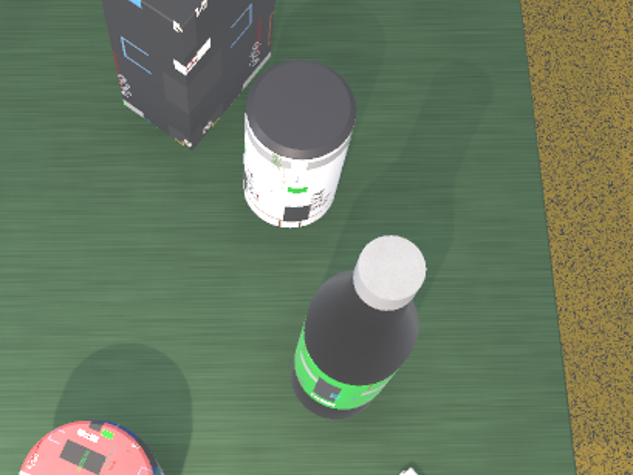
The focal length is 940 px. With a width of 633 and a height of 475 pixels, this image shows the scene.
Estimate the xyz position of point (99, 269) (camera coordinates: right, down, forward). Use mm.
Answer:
(-151, 22, 645)

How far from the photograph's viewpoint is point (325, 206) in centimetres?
65.6

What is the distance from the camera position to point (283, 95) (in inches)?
22.32

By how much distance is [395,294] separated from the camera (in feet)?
1.361

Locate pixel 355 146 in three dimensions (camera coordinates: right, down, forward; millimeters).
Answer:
(28, -66, 695)

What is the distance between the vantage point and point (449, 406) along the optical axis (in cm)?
63.5

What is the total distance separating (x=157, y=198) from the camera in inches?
26.28

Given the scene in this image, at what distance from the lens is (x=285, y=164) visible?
1.862 ft

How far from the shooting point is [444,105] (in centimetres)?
71.3

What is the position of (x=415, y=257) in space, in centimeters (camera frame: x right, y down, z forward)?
(4.4, 0.9, 42.2)

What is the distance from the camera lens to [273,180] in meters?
0.594

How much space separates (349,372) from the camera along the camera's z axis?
49.3 centimetres
